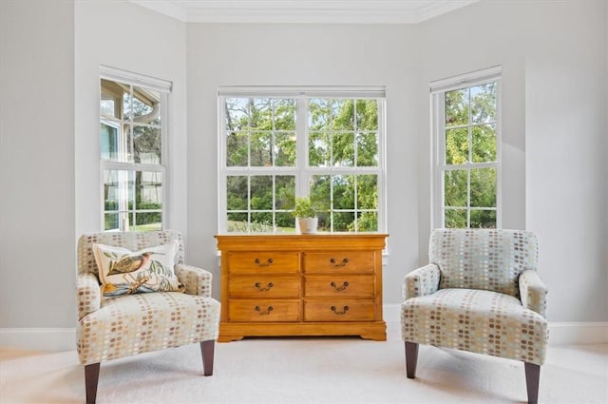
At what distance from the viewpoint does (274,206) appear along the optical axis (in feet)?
12.9

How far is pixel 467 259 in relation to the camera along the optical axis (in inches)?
115

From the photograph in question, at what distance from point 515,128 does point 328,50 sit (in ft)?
5.43

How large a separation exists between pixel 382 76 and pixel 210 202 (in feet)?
6.06

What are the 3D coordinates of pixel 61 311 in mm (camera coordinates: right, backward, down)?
(-1735, -3172, 781)

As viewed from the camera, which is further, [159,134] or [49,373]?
[159,134]

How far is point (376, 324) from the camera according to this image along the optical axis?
10.8 ft

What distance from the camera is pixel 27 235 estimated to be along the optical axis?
10.3 ft

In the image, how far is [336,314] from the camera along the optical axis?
10.9 ft

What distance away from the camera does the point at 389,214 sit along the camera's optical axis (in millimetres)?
3875

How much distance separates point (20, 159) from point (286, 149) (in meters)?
2.03

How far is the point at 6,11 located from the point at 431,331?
355 cm

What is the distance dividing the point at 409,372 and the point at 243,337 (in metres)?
1.31

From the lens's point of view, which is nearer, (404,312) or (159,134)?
(404,312)

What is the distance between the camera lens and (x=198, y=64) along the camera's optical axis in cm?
383

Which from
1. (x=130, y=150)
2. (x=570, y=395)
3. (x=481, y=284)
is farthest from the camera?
(x=130, y=150)

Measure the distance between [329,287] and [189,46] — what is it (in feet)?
7.74

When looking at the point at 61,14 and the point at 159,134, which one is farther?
the point at 159,134

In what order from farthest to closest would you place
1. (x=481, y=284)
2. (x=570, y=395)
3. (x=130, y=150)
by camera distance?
(x=130, y=150) > (x=481, y=284) > (x=570, y=395)

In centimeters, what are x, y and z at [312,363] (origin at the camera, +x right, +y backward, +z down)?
(5, -280, 102)

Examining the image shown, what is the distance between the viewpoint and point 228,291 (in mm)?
3318

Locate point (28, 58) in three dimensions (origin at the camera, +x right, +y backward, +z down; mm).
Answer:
(-1953, -3150, -1019)

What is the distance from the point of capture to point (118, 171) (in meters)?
3.51
